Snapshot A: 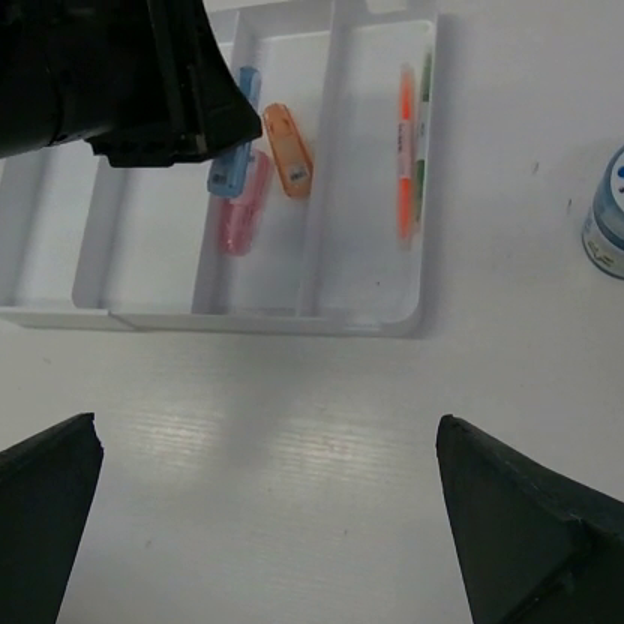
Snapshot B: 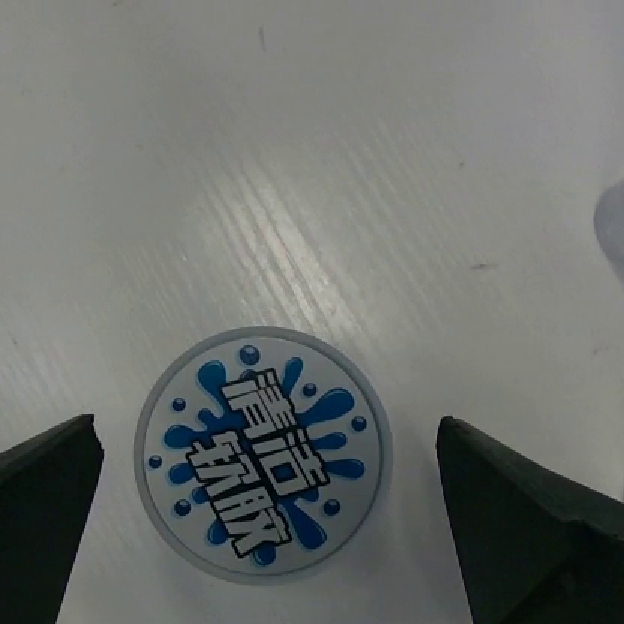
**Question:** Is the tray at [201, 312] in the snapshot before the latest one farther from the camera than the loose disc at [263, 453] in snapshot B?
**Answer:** yes

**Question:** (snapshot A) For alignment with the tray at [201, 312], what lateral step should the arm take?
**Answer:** 6.2 centimetres to the left

